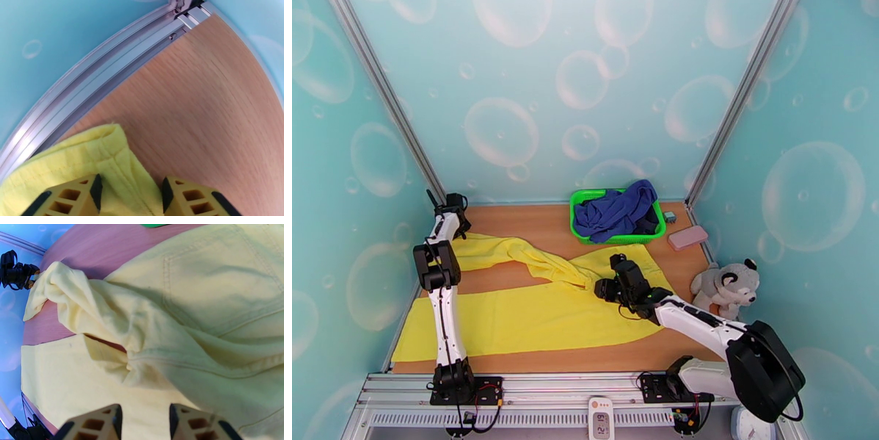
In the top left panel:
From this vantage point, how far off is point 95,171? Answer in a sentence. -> The z-distance from the camera to point 95,171 is 93 mm.
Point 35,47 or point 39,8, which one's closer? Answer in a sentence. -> Between point 39,8 and point 35,47, the one that comes first in depth is point 39,8.
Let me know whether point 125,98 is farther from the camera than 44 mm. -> yes
